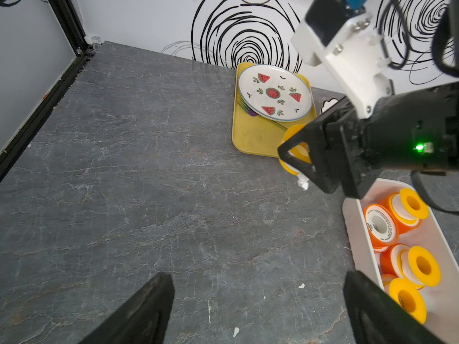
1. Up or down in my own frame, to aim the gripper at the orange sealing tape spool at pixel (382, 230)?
Down.
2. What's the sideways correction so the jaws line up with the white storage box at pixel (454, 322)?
30.9 centimetres right.
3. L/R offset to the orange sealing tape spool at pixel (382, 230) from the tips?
22.4 centimetres right.
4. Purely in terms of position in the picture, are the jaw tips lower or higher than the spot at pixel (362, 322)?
Higher.
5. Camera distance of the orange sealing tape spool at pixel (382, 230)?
35.9 centimetres.
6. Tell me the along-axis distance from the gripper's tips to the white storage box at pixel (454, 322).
11.4 centimetres.
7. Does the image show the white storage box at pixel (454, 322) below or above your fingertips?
Below.
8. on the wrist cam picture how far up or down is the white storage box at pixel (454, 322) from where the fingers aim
25.8 centimetres down.
